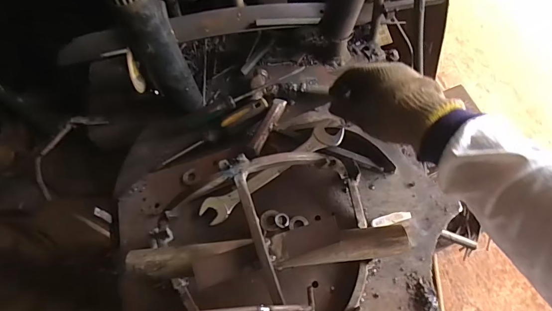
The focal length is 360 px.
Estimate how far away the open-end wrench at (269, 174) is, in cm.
48.8
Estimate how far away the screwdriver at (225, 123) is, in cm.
54.7
